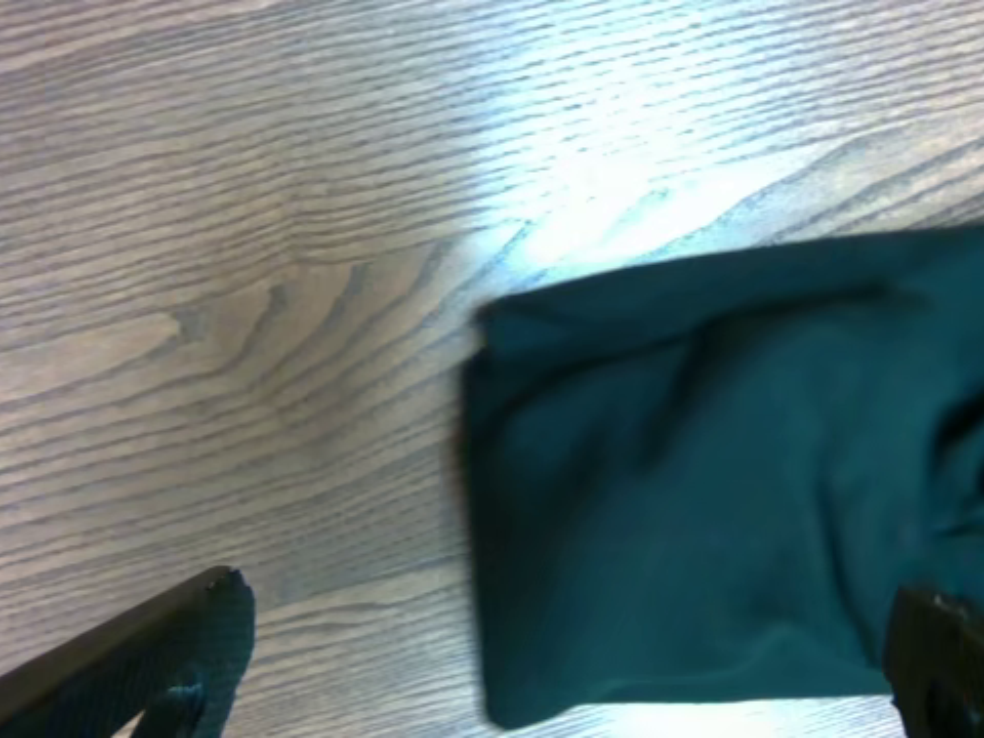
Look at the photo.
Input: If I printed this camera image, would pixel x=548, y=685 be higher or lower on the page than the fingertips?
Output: Lower.
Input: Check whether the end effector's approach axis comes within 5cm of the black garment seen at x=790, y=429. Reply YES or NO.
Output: NO.
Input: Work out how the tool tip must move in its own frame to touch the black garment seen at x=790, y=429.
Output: 7.6cm to the right, 4.7cm down, 12.7cm forward.
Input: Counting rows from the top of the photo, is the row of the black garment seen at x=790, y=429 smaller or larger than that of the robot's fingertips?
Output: Smaller.
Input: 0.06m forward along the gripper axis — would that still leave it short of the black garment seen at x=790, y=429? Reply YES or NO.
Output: YES.
